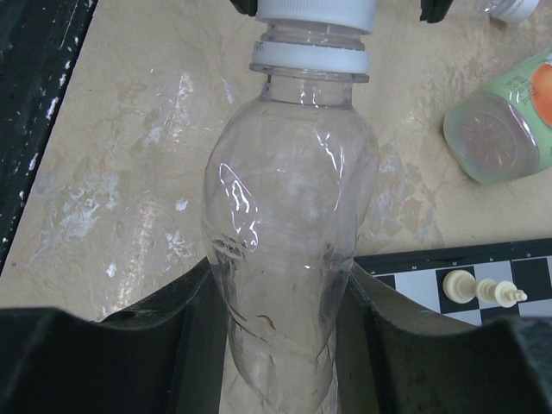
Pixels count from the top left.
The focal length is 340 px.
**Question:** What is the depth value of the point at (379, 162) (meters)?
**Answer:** Around 0.295 meters.

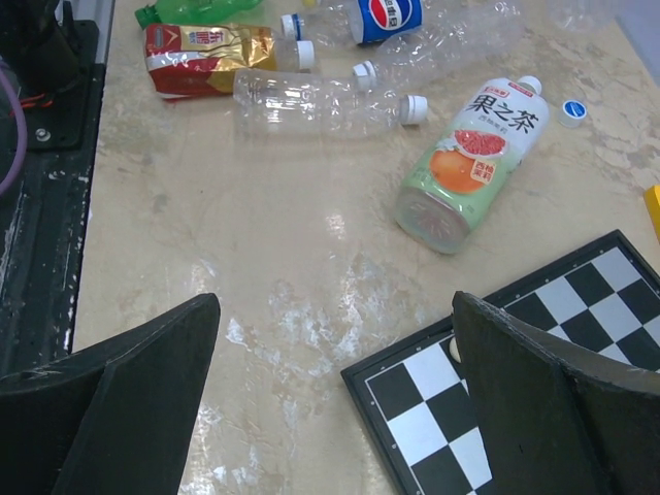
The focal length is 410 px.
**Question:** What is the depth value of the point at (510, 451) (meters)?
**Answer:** Around 0.101 meters.

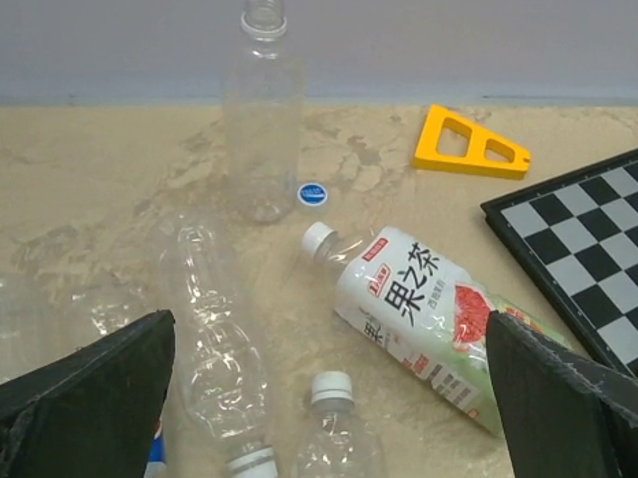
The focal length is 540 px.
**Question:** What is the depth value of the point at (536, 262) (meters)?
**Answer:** Around 0.487 meters.

